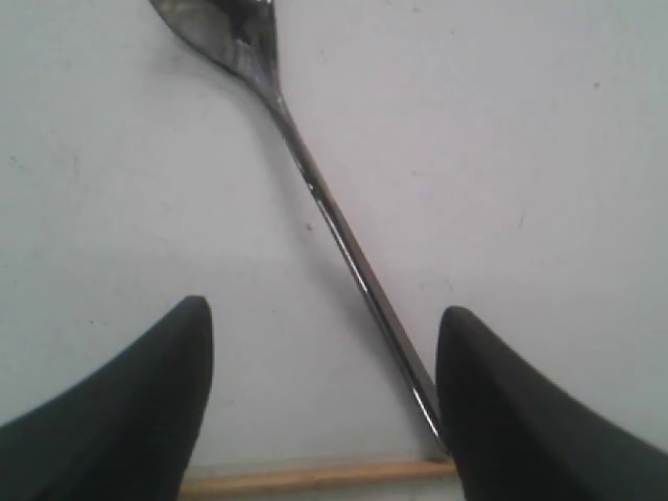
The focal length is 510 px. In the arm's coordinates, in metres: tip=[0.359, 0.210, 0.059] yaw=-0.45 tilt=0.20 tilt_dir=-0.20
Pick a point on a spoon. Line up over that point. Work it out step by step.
Spoon: at (233, 31)
Spot straight below the gripper: (296, 271)
Offset right in the image: about -0.020 m
Offset up in the image: about 0.075 m
Image right, in the arm's axes = (cos(yaw), sin(yaw)) = (cos(-0.45), sin(-0.45)) = (0.900, -0.435)
Image up, in the arm's axes = (-sin(yaw), cos(yaw)) = (0.435, 0.900)
Move = offset right * image right + offset up * image up = -0.020 * (0.900, -0.435) + 0.075 * (0.435, 0.900) = (0.015, 0.076) m
Goal = tip + move = (0.359, 0.210) + (0.015, 0.076) = (0.374, 0.286) m
Length of the move = sqrt(0.015^2 + 0.076^2) = 0.077 m
Lined up already (within 0.02 m)? 0.077 >= 0.02, so no
